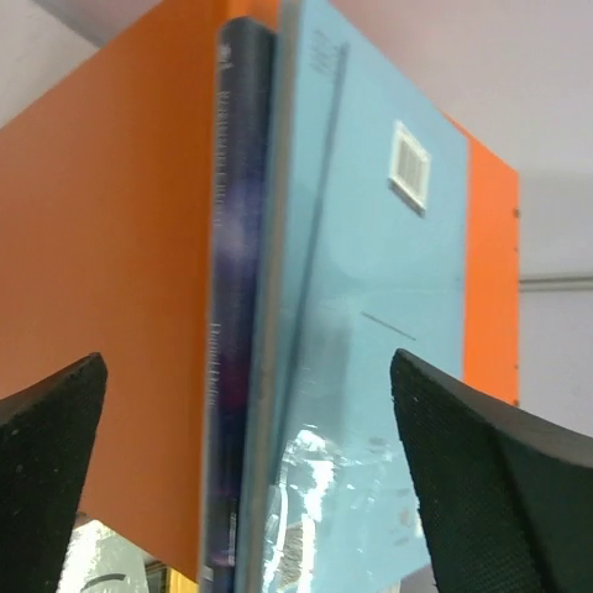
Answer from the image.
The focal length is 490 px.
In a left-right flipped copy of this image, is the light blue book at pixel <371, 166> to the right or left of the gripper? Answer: left
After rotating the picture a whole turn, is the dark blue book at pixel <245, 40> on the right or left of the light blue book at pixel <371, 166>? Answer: left
